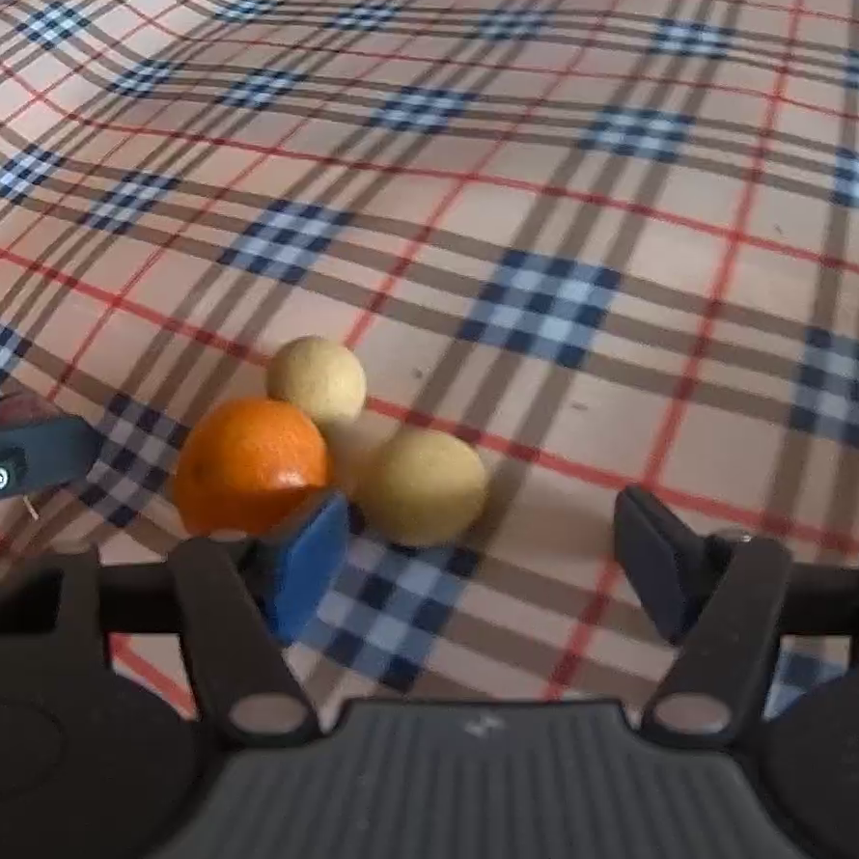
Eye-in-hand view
What's the actual width across the yellow fruit located at 425,483? No need to be exact. Reply in plain English. 28 mm wide.
Distance of the yellow fruit located at 425,483 from the lens? No need to be exact. Reply in plain English. The depth is 161 mm.
